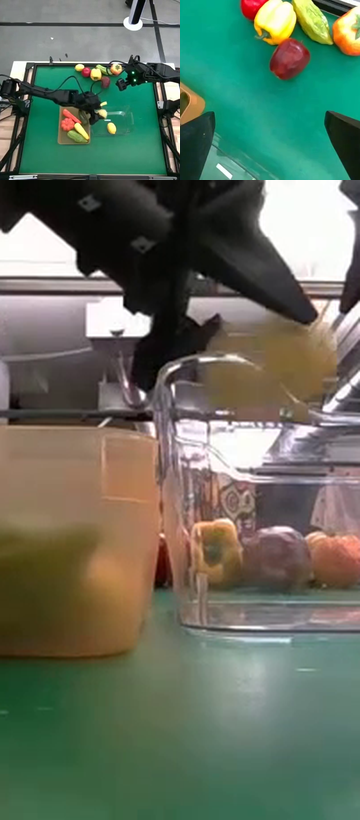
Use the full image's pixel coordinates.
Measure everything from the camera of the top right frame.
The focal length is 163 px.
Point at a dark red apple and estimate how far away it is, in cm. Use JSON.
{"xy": [289, 59], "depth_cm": 29.1}
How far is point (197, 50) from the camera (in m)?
0.425
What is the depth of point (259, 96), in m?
0.354
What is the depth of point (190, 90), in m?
0.383
